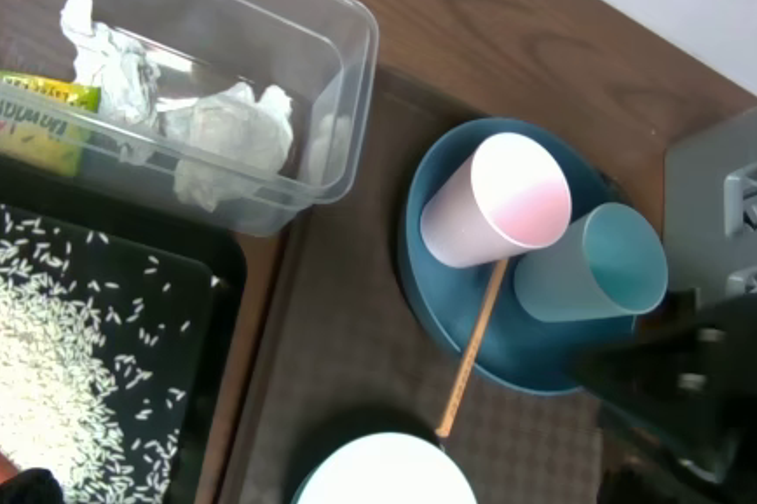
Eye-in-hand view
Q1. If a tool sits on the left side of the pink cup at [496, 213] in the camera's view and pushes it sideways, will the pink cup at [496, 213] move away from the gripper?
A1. Yes.

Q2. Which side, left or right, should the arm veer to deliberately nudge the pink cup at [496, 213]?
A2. Right.

